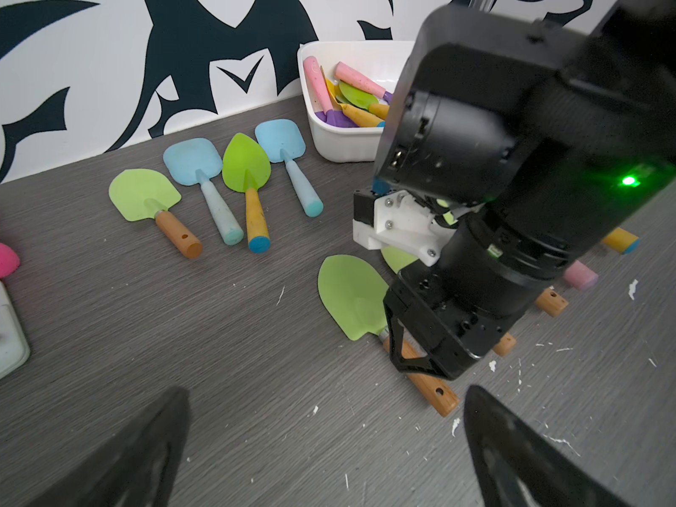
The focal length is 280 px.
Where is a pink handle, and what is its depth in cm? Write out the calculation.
Position in the image: (310, 64)
Endpoints: (307, 57), (328, 112)
Size in the image = √((328 - 307)² + (112 - 57)²) = 59 px
Actual size ≈ 10.0 cm
Depth = focal length · actual size / size in the image = 280 · 10.0 / 59 = 47.5 cm
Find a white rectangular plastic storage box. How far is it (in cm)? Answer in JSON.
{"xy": [377, 58], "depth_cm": 54.4}
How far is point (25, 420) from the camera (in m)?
0.25
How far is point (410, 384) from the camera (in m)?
0.29
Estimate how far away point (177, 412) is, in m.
0.09
